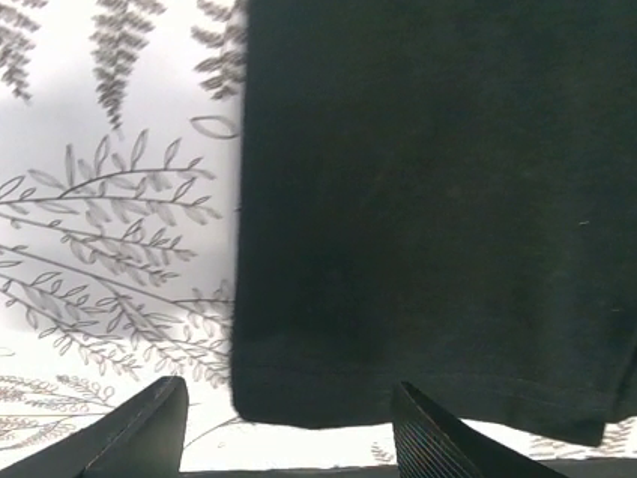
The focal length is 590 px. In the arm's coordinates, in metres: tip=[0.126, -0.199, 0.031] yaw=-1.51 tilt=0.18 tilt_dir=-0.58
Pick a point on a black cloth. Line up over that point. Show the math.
Black cloth: pixel (513, 173)
Where the gripper would land: (276, 339)
Offset right in the image ≈ 0.054 m
Offset up in the image ≈ 0.049 m
Image right, in the arm's axes = (cos(yaw), sin(yaw)) = (cos(-1.51), sin(-1.51)) = (0.061, -0.998)
Image up, in the arm's axes = (-sin(yaw), cos(yaw)) = (0.998, 0.061)
Move = offset right × image right + offset up × image up = 0.054 × (0.061, -0.998) + 0.049 × (0.998, 0.061) = (0.052, -0.051) m
Target = tip + move = (0.126, -0.199) + (0.052, -0.051) = (0.178, -0.250) m
Distance to move = √(0.052² + (-0.051)²) = 0.073 m
Lined up already (within 0.02 m)? 0.073 ≥ 0.02, so no
